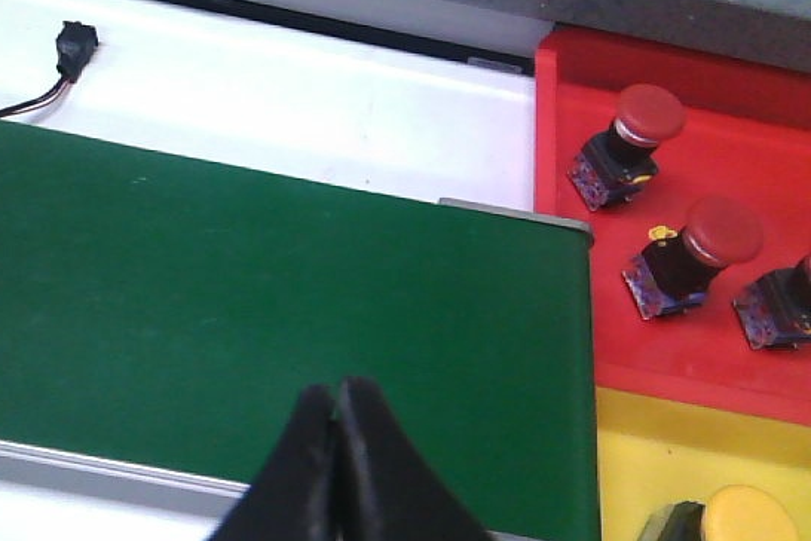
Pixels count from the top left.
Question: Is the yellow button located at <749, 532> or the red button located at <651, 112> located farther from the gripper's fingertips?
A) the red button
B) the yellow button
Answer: A)

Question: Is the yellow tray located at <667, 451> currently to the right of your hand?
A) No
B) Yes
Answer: B)

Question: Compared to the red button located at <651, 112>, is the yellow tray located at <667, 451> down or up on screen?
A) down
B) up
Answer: A)

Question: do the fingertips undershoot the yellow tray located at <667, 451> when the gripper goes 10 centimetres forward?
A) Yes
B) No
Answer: A)

